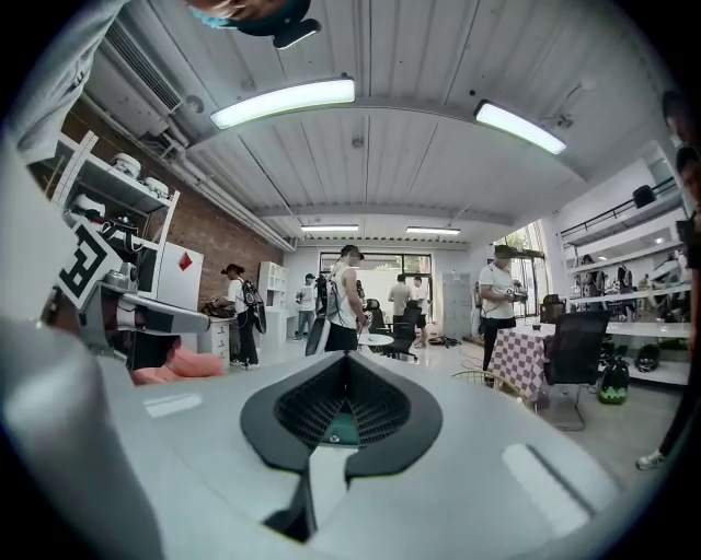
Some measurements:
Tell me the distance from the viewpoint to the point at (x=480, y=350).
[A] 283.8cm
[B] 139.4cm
A
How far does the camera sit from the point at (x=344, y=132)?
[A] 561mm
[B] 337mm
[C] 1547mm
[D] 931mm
C
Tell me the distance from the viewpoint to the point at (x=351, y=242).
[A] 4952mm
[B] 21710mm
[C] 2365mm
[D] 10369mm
A
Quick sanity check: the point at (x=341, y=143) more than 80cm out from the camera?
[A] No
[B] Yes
B
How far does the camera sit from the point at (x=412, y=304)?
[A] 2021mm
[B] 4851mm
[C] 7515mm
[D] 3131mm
D
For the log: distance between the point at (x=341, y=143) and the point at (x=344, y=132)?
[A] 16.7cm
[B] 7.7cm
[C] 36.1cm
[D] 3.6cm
A
